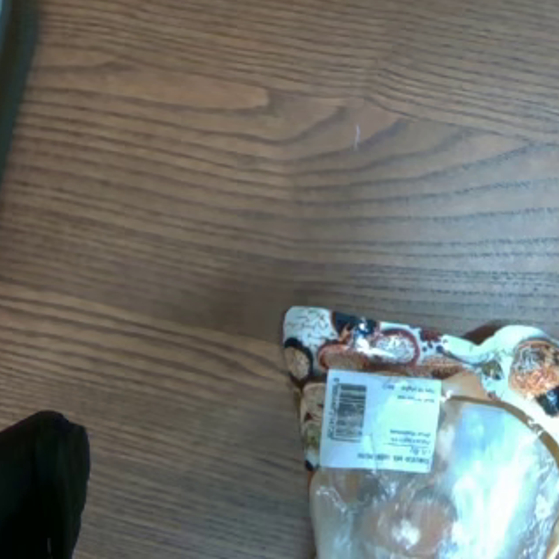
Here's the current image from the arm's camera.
<question>need width of the white label @ [382, 408]
[centimetres] No need to be exact.</question>
<answer>5</answer>
<question>Checking: how far is the white label @ [382, 408] from my camera right now? [centimetres] No need to be exact.</question>
<answer>24</answer>
<question>In three-dimensional space, how far apart are the white label @ [382, 408] and the packet @ [452, 426]? [centimetres] No need to be exact.</question>
<answer>3</answer>
